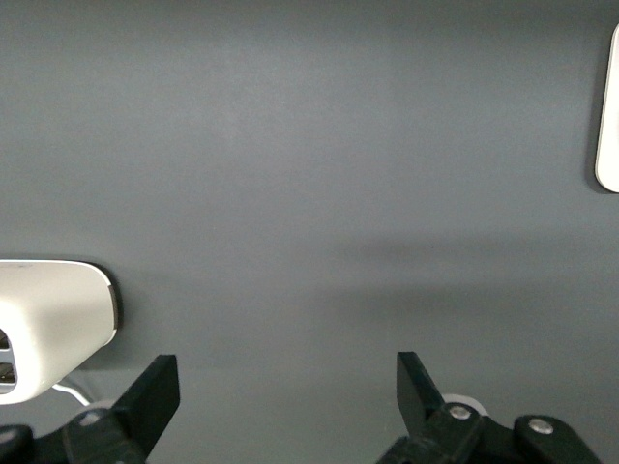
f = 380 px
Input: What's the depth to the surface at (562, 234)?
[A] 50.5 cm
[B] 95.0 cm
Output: A
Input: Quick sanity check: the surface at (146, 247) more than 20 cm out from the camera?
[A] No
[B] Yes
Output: B
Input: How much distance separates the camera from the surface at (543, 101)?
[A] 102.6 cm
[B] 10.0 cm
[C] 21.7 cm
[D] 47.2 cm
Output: D
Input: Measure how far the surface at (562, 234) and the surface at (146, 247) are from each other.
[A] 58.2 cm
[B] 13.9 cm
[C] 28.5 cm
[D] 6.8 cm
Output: A
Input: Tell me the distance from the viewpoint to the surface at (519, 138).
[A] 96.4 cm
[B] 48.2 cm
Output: B
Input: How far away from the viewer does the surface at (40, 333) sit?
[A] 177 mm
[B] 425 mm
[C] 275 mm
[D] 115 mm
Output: B
